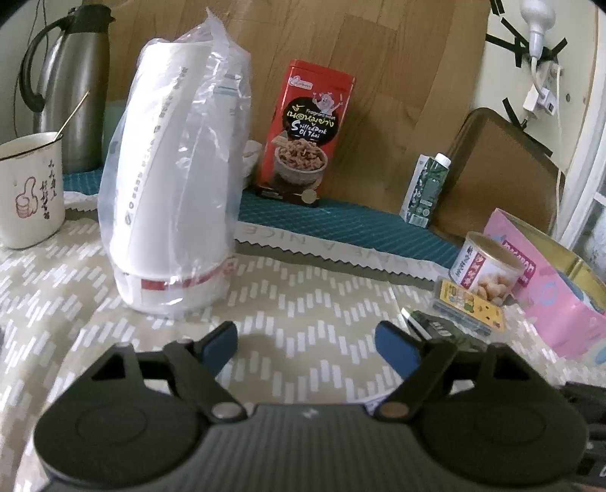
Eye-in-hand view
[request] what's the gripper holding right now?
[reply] it isn't holding anything, the jaws are open and empty.
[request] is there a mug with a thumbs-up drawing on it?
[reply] yes, on the left
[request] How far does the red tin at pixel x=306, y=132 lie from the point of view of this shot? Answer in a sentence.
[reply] The distance between the lens and the red tin at pixel x=306, y=132 is 12.9 inches.
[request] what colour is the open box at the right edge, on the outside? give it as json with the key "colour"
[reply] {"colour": "pink"}
